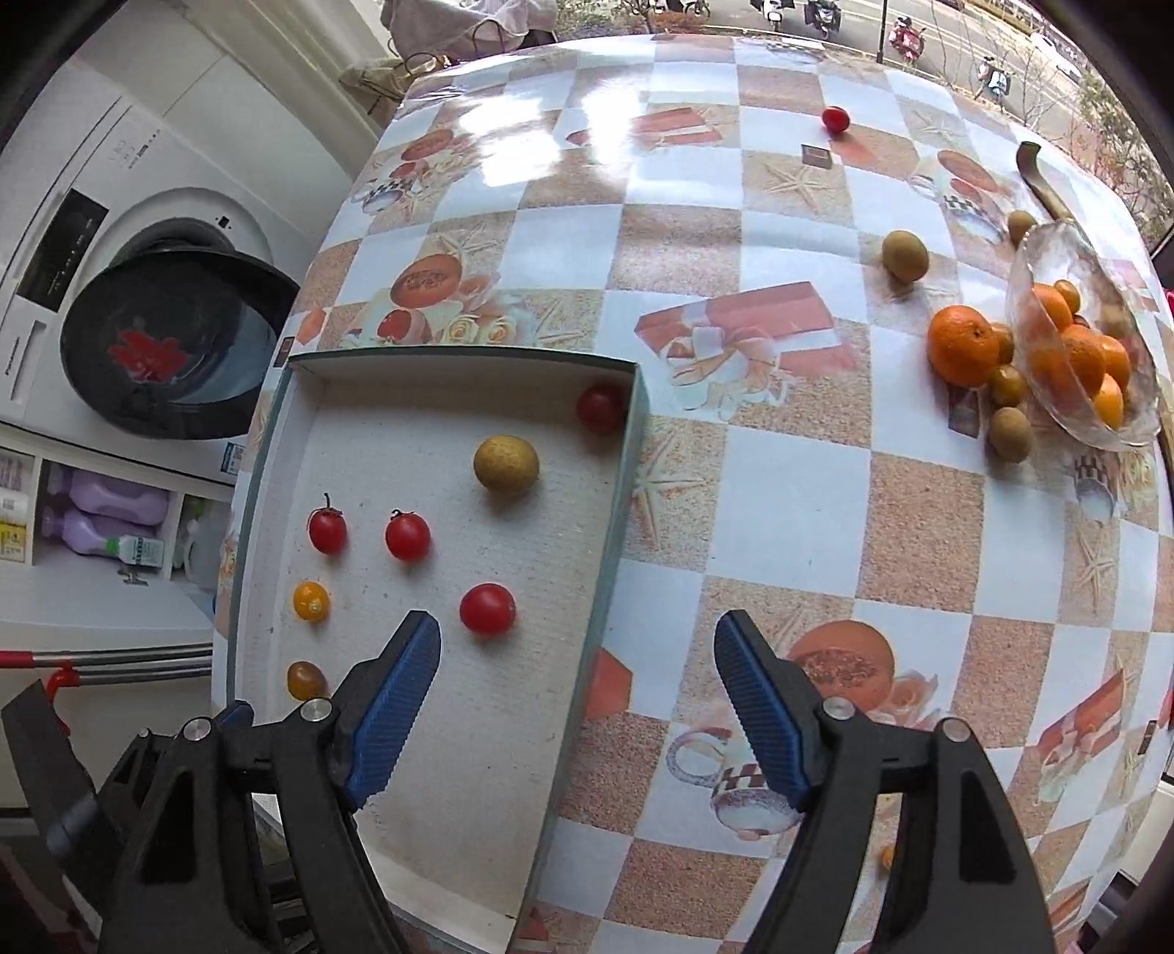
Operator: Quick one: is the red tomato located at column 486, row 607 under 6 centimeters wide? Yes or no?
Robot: yes
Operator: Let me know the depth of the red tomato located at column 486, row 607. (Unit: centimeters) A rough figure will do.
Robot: 18 centimeters
